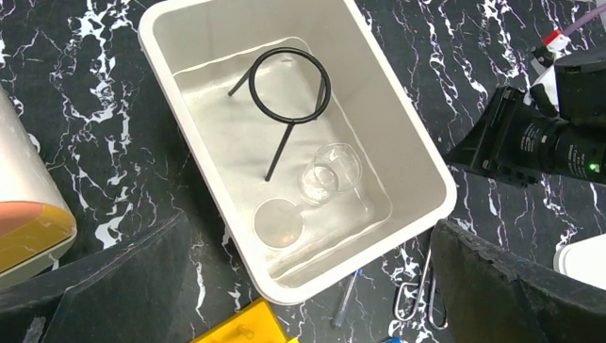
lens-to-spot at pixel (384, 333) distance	0.484 m
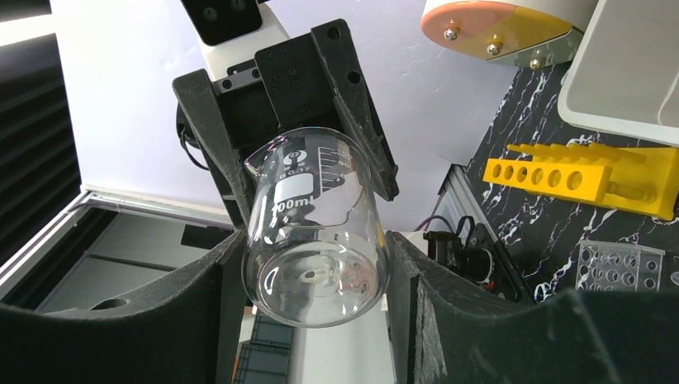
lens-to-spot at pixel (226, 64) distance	0.229 m
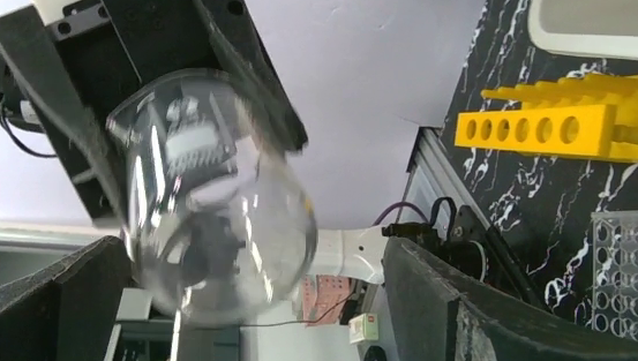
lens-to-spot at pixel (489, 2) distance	0.736 m
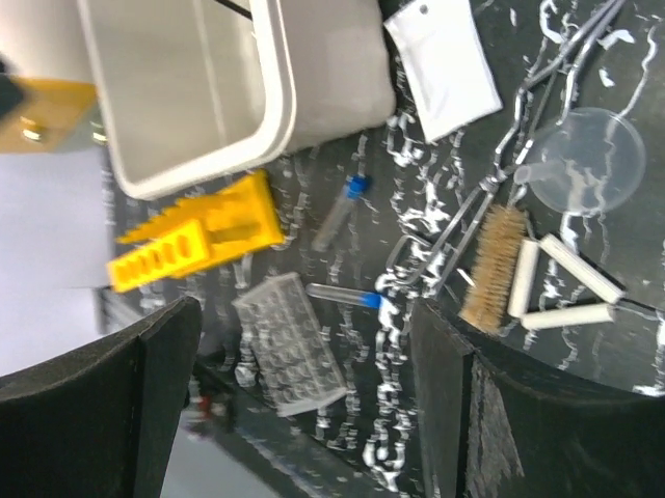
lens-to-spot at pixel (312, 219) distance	0.435 m
